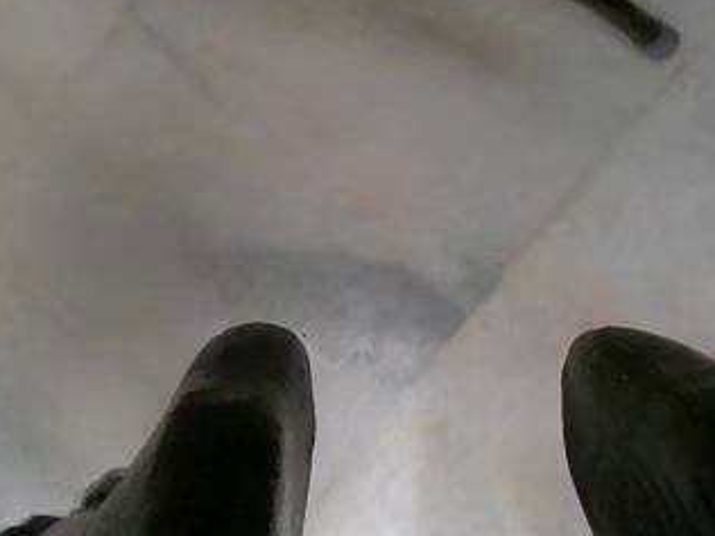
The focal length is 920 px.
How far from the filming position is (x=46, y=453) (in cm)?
61.6

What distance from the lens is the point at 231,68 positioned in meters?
0.649

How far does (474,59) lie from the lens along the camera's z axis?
664 millimetres

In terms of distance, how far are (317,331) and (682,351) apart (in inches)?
21.89

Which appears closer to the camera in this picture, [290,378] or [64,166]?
[290,378]

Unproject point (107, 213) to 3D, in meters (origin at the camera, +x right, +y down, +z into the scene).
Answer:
(-0.176, -0.038, 0.634)

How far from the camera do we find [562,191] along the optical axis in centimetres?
66.7

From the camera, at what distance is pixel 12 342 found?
619mm

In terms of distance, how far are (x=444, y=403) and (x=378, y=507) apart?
3.40 inches

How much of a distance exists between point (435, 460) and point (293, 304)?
0.149 m

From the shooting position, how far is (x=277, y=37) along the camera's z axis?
65.3cm

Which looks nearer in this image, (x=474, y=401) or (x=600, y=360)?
(x=600, y=360)

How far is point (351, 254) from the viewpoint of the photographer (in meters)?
0.649

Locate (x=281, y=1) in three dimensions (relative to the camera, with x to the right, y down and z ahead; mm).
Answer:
(-55, -190, 655)

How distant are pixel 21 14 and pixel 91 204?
0.145 meters

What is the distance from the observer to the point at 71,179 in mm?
634

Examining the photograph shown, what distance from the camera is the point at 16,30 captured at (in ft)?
2.088

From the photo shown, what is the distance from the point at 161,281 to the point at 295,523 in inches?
22.69

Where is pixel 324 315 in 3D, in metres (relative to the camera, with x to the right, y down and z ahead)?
(-0.024, 0.034, 0.644)

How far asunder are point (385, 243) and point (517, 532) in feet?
0.736
